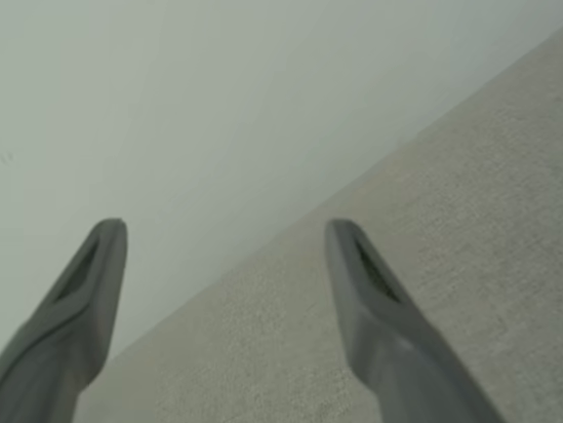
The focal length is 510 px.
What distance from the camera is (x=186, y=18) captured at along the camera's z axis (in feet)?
1.906

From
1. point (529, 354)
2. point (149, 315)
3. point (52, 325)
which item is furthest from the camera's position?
point (149, 315)

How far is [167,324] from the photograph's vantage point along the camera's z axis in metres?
0.530

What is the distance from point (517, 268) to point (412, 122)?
0.406 meters

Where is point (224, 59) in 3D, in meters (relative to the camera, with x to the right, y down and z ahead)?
(-0.070, -0.186, 0.604)

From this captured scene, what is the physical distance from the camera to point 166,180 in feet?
2.230

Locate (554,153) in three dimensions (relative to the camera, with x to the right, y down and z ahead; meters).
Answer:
(0.159, -0.035, 0.315)

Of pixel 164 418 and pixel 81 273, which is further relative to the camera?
pixel 164 418

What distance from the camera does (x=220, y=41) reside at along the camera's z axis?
0.594 metres

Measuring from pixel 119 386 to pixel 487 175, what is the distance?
0.387 m

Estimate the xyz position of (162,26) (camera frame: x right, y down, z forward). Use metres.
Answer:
(-0.141, -0.221, 0.583)

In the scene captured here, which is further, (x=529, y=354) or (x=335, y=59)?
(x=335, y=59)

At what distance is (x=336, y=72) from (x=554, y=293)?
1.405 feet

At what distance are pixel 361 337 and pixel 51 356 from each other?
0.050m

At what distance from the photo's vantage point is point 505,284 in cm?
26.8

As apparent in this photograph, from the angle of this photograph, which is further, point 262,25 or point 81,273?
point 262,25

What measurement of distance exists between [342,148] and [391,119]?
0.069 m

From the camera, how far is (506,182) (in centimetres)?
32.3

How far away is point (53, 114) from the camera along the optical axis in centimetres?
62.9

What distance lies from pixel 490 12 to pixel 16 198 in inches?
25.80

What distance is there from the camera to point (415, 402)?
0.245 ft

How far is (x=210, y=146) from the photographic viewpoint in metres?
0.657

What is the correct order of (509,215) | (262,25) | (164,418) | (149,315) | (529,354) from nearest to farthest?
(529,354)
(509,215)
(164,418)
(262,25)
(149,315)
